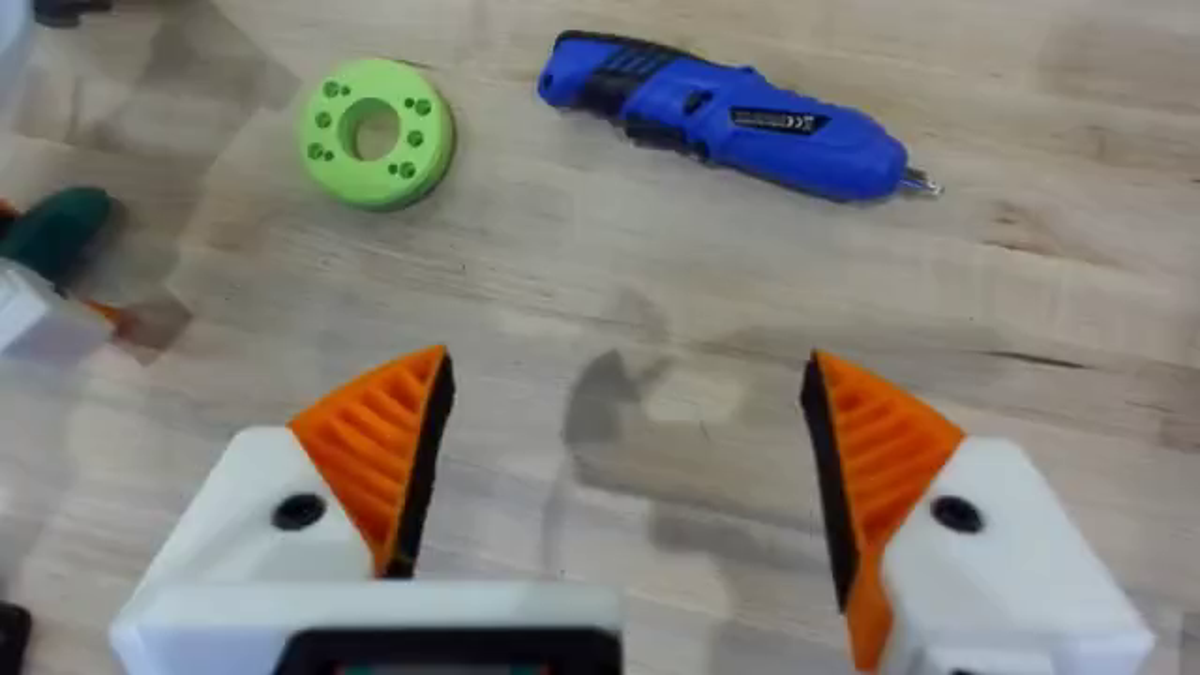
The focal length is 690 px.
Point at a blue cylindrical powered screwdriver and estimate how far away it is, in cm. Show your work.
Location: (694, 105)
Edges: (731, 166), (757, 74)
Span in pixels = sqrt((757 - 731)^2 + (166 - 74)^2) = 96 px
True span ≈ 5.0 cm
Distance from the camera = focal length * true span / span in pixels = 690 * 5.0 / 96 = 35.9 cm
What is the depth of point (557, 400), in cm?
40.3
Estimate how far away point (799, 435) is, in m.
0.388
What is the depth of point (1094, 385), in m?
0.376
